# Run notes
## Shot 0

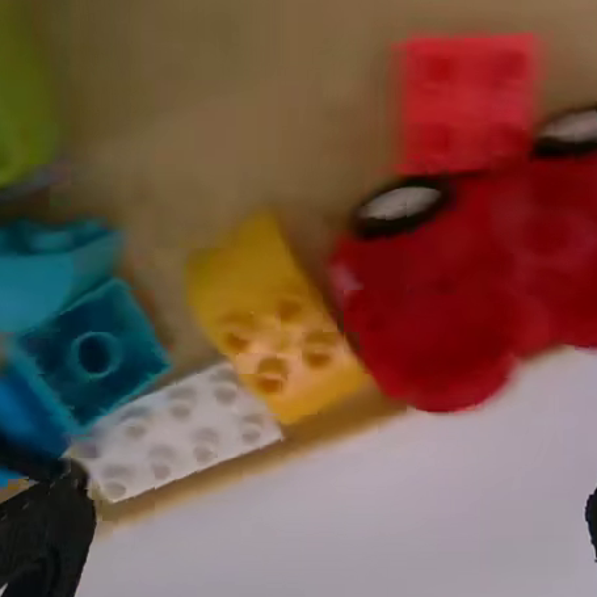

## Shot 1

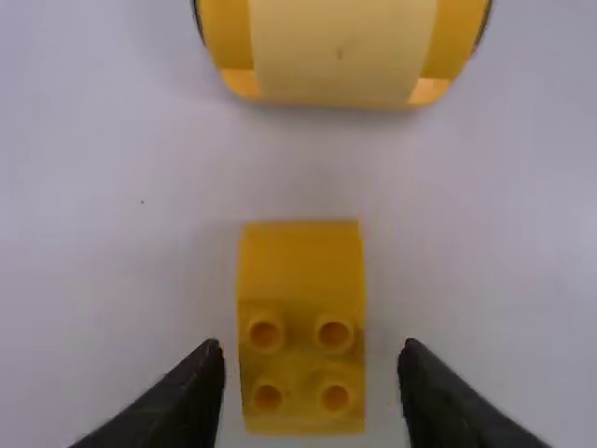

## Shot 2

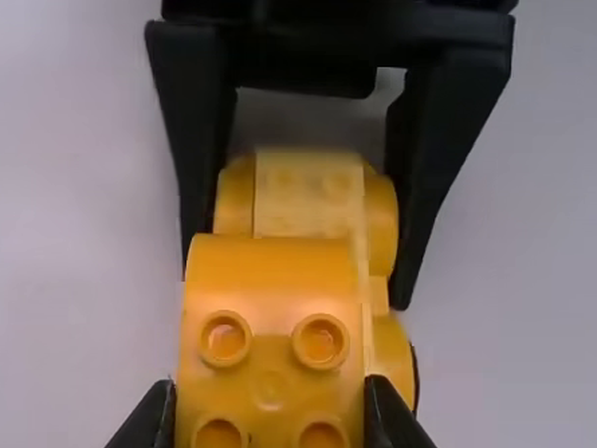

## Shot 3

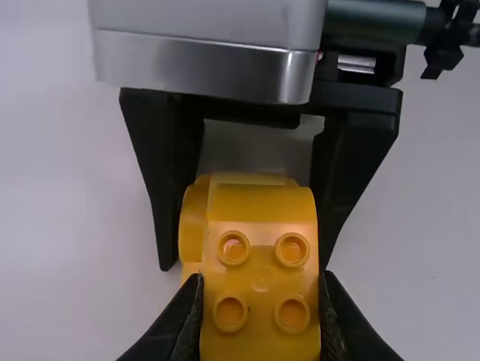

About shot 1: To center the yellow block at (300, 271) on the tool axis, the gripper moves 2 millimetres to the left and 26 millimetres up.
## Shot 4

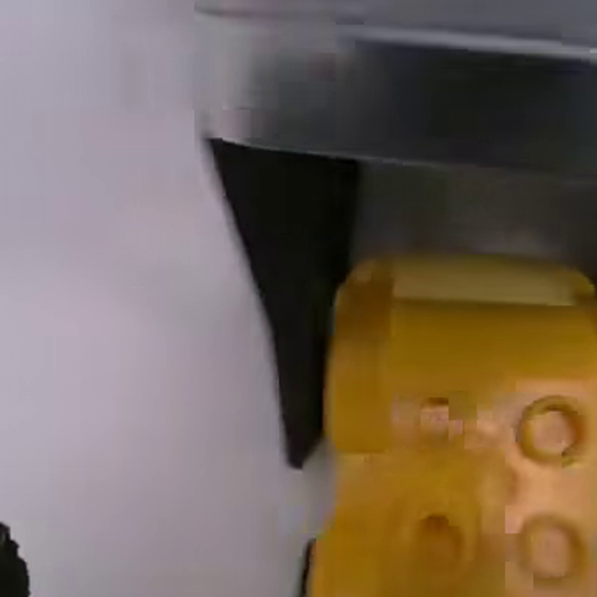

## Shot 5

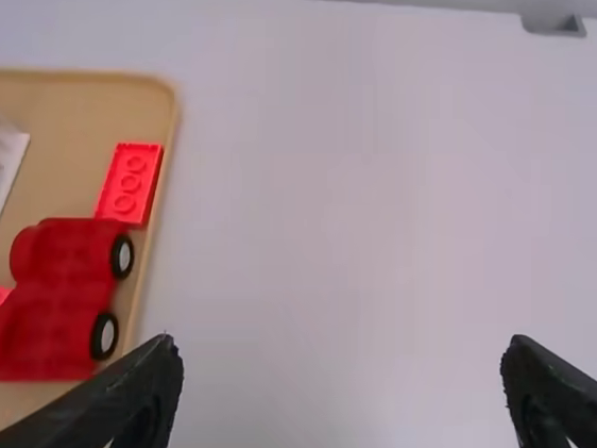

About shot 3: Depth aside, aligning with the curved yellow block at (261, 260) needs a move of 3 millimetres to the right and 13 millimetres up.
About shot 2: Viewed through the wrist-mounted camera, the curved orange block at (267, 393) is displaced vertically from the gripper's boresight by 8 millimetres up.
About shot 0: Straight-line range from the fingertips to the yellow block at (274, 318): 65 millimetres.
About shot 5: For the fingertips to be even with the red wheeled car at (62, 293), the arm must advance 116 millimetres.
